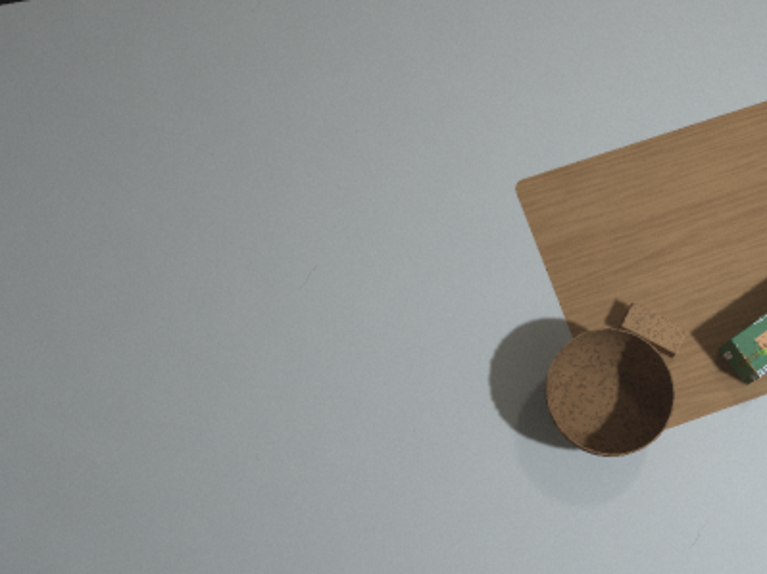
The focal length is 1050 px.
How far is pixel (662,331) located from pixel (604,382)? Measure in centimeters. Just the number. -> 7
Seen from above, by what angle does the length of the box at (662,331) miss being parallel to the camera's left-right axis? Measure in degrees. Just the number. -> 29
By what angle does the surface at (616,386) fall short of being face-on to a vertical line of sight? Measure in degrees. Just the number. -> 0
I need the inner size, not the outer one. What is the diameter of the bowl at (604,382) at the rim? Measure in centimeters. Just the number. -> 10
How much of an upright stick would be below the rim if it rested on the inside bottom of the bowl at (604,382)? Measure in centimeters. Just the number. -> 5
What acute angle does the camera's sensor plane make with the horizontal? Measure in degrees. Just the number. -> 15
